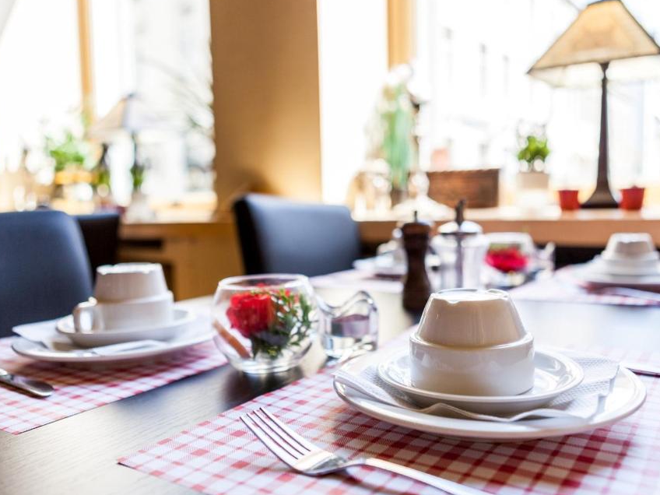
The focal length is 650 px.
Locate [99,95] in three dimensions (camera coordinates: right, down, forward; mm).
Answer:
(-1490, -983, 4190)

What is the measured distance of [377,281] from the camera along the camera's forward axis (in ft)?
5.07

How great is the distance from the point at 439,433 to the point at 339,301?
2.43ft

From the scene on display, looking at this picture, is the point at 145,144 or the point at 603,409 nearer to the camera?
the point at 603,409

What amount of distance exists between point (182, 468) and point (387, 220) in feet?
6.28

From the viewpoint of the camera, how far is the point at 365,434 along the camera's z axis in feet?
1.77

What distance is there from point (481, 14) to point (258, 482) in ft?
9.29

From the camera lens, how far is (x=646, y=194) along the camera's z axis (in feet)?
8.07

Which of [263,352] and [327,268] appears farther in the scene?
[327,268]

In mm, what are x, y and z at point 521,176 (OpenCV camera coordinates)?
(658, -245, 2239)

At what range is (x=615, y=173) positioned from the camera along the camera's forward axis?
2573 millimetres

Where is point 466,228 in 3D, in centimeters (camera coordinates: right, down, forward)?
(27, -4, 129)

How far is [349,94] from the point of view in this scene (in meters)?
2.71

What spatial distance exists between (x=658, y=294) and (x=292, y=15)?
1.87 metres

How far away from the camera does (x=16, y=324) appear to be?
1248 mm

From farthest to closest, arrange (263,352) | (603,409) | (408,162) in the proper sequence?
(408,162)
(263,352)
(603,409)

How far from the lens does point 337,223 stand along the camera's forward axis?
85.6 inches

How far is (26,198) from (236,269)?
1627mm

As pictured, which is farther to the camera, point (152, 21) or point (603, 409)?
point (152, 21)

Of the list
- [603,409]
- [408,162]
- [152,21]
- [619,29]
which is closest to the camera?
[603,409]

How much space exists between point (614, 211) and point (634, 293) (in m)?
1.03

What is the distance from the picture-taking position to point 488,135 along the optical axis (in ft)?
9.59

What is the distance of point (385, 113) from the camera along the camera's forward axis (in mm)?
2607
